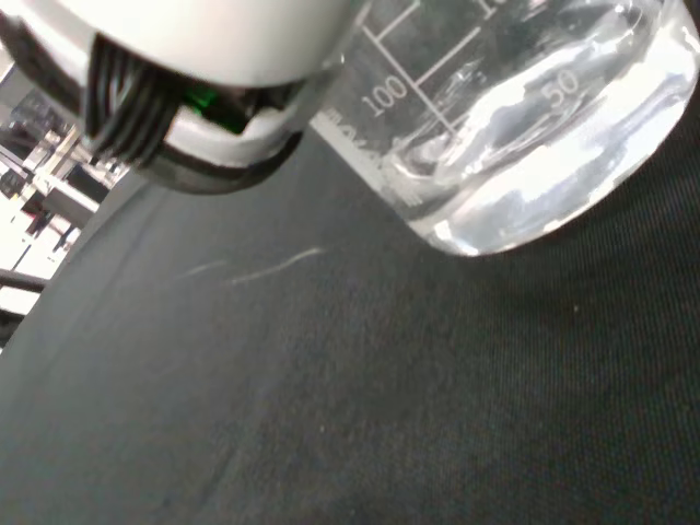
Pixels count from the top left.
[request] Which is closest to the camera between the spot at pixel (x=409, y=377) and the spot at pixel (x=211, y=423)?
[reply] spot at pixel (x=409, y=377)
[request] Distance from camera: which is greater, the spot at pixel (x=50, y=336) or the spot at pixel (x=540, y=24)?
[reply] spot at pixel (x=50, y=336)
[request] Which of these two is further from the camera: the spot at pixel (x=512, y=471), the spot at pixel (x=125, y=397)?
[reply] spot at pixel (x=125, y=397)
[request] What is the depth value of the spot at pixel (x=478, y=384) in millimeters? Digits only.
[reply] 119
